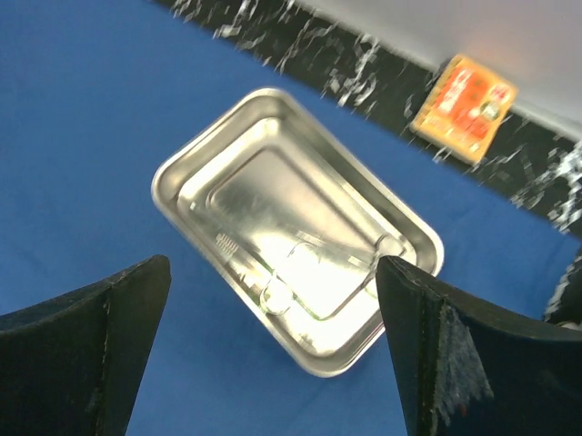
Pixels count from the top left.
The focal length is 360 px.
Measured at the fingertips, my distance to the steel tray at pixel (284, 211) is 21 centimeters.
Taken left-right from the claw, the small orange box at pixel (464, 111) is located 20 centimeters to the right.
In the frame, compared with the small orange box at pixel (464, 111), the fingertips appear lower.
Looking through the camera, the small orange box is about 38 centimeters away.
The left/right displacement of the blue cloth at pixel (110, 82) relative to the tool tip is 19 centimeters to the left.
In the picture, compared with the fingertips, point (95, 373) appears lower.
